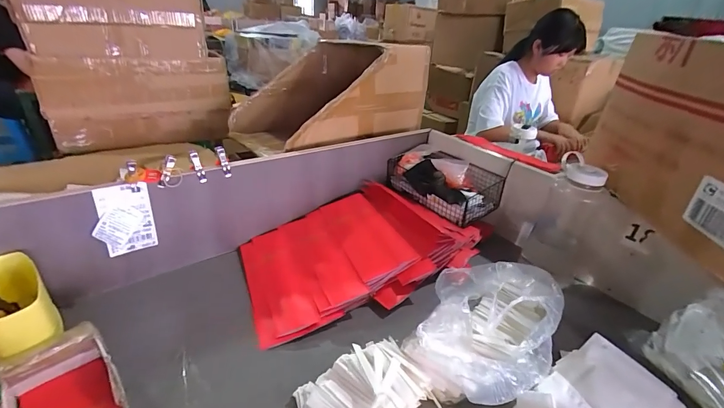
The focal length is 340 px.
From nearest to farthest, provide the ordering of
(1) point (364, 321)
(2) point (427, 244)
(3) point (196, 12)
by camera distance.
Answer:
(1) point (364, 321) < (2) point (427, 244) < (3) point (196, 12)

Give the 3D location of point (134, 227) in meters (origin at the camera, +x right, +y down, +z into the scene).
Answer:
(-0.403, 0.041, 0.604)

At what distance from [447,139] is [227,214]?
0.606 m

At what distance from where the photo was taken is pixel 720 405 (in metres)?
0.475

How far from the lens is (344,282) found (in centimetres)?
63.3

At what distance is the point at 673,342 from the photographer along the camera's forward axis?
0.545m

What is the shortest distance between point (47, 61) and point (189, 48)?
14.75 inches

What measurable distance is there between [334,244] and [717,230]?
0.610 m

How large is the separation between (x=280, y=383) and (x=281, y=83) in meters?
0.880

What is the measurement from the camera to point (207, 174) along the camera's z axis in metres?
0.653

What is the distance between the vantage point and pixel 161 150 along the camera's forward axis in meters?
1.123

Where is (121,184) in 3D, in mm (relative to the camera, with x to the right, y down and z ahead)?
(-400, -32, 567)

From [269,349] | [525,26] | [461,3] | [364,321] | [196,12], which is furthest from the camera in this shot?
[461,3]

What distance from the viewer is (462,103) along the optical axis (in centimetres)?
222.0

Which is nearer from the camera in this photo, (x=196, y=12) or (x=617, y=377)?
(x=617, y=377)

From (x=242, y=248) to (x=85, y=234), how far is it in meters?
0.279

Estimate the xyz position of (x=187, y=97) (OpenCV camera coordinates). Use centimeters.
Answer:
(-60.4, -36.7, 117.9)

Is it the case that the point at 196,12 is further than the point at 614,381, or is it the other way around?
the point at 196,12

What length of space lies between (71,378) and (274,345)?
0.269m

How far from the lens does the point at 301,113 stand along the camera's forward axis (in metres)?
1.171

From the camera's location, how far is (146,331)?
562 millimetres

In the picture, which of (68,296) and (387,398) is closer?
(387,398)

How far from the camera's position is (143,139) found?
3.779 ft
